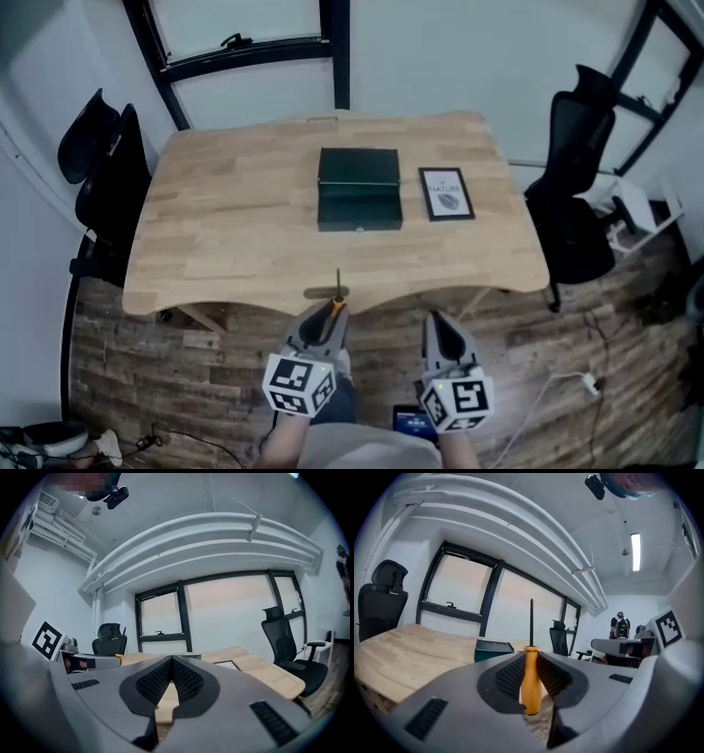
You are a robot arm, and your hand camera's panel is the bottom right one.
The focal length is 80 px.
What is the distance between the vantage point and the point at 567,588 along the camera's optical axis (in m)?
1.562

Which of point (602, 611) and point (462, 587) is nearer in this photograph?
point (462, 587)

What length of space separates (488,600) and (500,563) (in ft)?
1.783

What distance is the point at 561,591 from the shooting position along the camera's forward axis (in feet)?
5.794

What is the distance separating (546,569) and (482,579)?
0.959 m

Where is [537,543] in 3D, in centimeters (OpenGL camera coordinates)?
(11.3, 89.8, -87.8)

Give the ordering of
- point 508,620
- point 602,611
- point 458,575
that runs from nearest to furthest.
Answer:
point 458,575 → point 508,620 → point 602,611

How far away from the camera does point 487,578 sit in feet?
3.305

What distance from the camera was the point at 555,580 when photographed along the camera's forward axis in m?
1.372

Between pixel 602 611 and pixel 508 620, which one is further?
pixel 602 611

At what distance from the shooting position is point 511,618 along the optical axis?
1.269 m

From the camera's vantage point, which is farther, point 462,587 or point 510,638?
point 510,638

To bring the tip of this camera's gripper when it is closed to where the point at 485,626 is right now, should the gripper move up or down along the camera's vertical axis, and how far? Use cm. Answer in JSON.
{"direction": "down", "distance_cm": 12.1}

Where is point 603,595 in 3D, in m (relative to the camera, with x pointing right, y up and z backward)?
(1.966, 0.465, -1.711)

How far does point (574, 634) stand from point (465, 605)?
9.141ft

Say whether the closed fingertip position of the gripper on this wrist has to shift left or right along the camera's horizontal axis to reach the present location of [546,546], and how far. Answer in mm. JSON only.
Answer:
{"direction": "right", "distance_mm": 214}

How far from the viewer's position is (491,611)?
3.590 feet

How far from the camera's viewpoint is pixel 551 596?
173.5 centimetres

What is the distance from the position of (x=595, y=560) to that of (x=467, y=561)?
3181mm

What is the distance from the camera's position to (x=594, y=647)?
0.142 metres

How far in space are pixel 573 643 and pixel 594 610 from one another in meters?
1.613

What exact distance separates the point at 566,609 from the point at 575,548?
1522mm

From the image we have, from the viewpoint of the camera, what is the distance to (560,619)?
196.6cm

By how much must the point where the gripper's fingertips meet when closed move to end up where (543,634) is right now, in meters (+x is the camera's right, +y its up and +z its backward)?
(0.301, -0.412, -1.570)

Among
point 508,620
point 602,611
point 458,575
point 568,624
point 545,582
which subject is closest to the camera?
point 458,575

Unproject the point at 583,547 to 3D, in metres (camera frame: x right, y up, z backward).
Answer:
(1.405, 1.712, -1.579)

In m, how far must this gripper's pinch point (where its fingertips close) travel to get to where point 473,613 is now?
1.088
